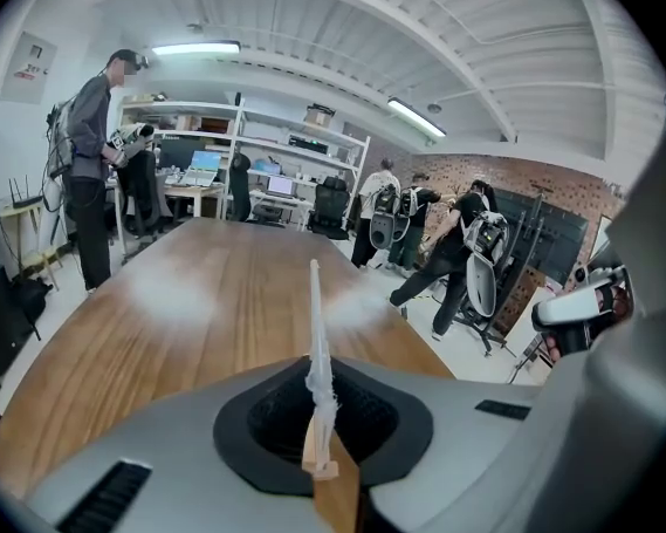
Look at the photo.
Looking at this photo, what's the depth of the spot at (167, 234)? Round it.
40 cm
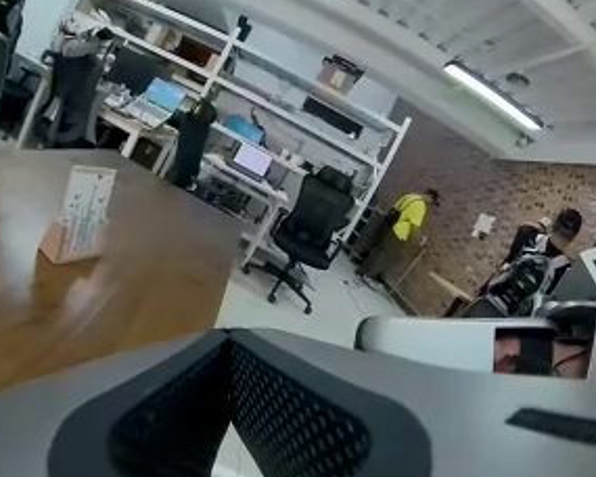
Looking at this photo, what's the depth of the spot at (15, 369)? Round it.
23 cm
